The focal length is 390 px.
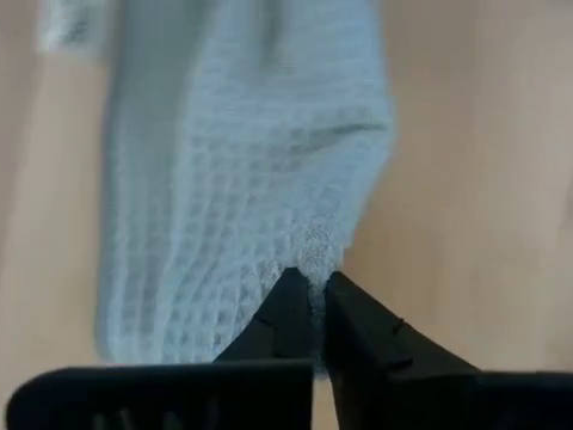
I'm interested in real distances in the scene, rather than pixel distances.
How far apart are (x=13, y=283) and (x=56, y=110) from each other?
3.04 inches

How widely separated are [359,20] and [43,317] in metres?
0.18

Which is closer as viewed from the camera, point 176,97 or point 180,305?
point 180,305

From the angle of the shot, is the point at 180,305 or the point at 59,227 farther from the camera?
the point at 59,227

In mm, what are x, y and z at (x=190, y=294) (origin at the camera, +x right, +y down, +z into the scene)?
(-35, 29, 139)

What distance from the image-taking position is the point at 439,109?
16.3 centimetres

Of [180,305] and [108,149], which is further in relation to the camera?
[108,149]

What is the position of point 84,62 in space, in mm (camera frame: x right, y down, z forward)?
(-88, -66, 166)

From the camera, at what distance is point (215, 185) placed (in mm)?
146

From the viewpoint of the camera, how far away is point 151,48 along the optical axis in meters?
0.17

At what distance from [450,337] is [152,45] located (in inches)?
6.95

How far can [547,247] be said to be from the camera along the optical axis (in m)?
0.16

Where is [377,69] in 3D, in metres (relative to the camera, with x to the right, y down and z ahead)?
(0.035, -0.056, 0.151)

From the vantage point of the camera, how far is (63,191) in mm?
164

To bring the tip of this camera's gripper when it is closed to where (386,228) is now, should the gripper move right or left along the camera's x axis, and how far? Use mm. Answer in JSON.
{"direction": "right", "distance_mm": 33}

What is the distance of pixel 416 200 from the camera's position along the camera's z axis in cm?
16.2

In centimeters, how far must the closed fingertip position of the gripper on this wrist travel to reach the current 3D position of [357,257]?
5.6

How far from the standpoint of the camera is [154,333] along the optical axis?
14.9cm

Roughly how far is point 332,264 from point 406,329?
34 mm

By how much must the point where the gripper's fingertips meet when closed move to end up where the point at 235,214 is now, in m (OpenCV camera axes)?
(-0.027, -0.020, 0.034)

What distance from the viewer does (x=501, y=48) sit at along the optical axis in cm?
16.3

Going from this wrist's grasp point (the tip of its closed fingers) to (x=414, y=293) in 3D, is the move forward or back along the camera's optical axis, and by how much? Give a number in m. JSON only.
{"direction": "forward", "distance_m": 0.051}

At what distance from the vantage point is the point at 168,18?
0.544ft

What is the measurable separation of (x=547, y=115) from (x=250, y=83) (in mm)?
124

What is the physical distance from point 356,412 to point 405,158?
118mm
